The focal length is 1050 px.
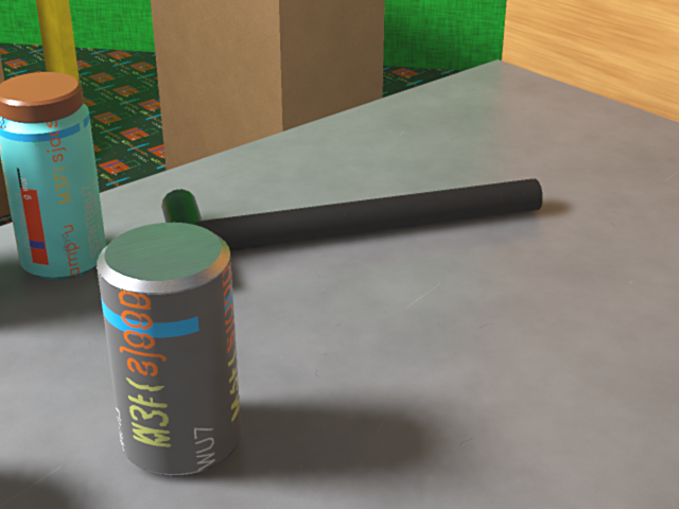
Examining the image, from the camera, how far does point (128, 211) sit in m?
0.81

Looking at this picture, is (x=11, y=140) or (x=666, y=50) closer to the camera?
(x=11, y=140)

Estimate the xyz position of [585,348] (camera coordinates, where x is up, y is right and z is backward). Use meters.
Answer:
(-0.058, 0.153, -0.657)

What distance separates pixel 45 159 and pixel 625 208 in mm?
437

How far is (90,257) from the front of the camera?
72.3 centimetres

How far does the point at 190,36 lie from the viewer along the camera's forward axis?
2.29 m

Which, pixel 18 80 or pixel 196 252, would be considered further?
pixel 18 80

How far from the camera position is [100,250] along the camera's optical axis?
2.400ft

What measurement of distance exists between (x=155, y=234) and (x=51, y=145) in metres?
0.18

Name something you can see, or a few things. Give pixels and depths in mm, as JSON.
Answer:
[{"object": "can", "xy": [172, 346], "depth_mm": 508}, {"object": "jar", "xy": [50, 174], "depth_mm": 679}, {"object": "hammer", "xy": [358, 213], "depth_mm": 764}]

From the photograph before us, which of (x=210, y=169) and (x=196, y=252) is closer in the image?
(x=196, y=252)

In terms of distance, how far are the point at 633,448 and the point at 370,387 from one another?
0.497 feet

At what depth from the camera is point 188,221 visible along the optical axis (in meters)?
0.74

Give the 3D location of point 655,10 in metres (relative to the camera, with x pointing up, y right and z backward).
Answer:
(0.223, 0.288, -0.965)

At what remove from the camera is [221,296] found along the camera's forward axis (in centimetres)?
51.4

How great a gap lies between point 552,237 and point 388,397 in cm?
22.9

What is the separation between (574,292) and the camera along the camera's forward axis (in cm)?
71.3

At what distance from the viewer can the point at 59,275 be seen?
717 mm
